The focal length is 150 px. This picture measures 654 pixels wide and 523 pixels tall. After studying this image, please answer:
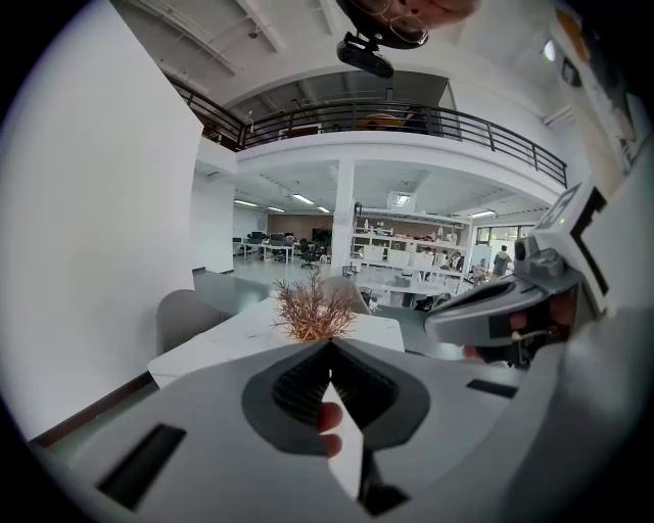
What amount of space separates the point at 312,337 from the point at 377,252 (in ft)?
7.21

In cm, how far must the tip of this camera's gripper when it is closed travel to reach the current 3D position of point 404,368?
5.7

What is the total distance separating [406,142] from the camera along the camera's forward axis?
173.9 cm

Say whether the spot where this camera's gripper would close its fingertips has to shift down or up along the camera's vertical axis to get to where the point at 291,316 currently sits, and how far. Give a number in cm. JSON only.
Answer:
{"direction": "down", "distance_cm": 7.3}

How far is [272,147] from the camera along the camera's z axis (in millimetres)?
2377

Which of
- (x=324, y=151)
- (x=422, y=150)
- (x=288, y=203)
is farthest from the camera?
(x=288, y=203)

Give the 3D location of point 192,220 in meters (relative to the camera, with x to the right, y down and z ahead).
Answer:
(-3.098, -0.958, 2.844)

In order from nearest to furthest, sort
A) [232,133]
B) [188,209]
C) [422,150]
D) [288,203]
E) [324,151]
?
1. [188,209]
2. [422,150]
3. [324,151]
4. [232,133]
5. [288,203]

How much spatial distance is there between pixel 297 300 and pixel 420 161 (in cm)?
254.1

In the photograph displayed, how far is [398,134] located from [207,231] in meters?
4.40

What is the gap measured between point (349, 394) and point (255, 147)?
3629 millimetres

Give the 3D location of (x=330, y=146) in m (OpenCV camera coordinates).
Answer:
(0.065, -1.842, 2.131)

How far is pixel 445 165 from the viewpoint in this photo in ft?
5.56

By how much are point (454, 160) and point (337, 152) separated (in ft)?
5.84

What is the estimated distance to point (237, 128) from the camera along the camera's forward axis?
2566mm

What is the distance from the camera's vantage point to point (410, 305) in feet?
8.37

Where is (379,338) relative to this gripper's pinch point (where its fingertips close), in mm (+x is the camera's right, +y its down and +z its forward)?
(201, 252, 443)

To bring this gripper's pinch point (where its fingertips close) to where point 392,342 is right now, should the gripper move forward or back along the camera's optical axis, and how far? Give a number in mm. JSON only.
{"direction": "forward", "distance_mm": 415}

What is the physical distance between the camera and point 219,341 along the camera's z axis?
0.43 m

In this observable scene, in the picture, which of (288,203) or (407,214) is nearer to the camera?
(407,214)

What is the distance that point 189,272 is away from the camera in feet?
3.20

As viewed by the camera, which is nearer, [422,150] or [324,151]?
[422,150]

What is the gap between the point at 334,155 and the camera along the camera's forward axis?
214.9 centimetres

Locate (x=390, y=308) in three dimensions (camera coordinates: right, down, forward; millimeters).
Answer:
(1063, 790, 2377)

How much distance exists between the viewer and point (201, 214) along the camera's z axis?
3.02 metres

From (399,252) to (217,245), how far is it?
4206 millimetres

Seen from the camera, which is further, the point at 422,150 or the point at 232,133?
the point at 232,133
